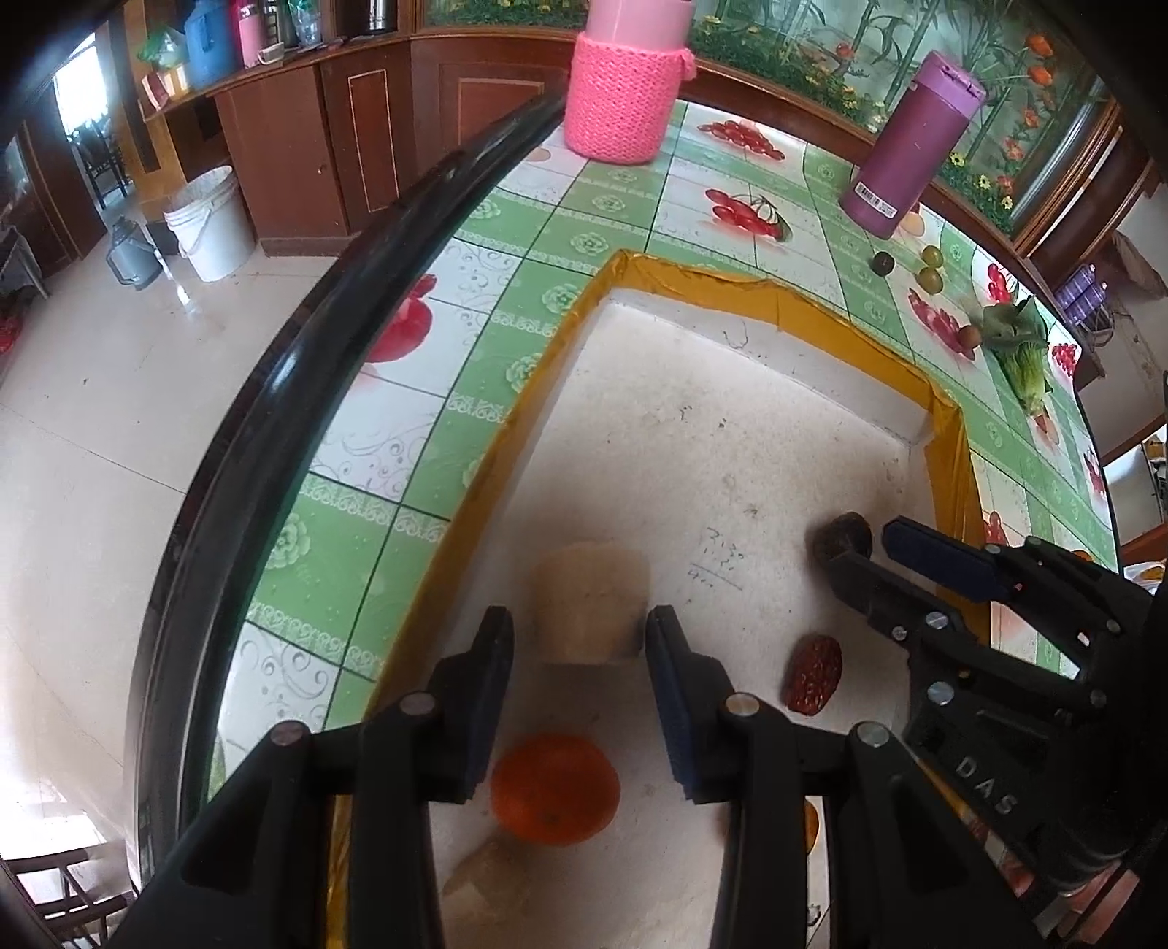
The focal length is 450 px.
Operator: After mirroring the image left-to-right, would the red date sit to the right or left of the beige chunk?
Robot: Left.
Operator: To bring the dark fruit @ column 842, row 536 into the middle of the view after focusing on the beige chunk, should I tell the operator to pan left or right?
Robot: Right.
